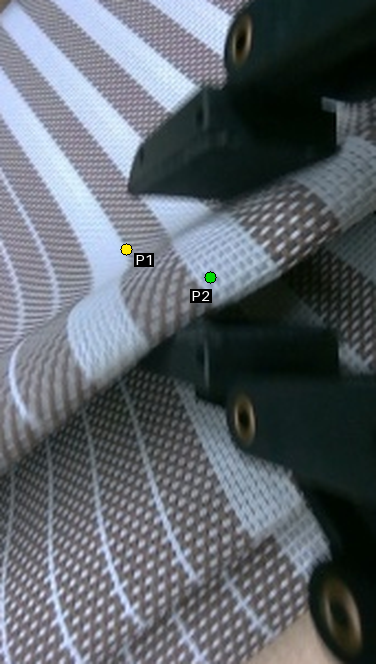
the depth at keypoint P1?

0.130 metres

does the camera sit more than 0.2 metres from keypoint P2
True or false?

false

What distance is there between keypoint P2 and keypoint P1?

0.052 metres

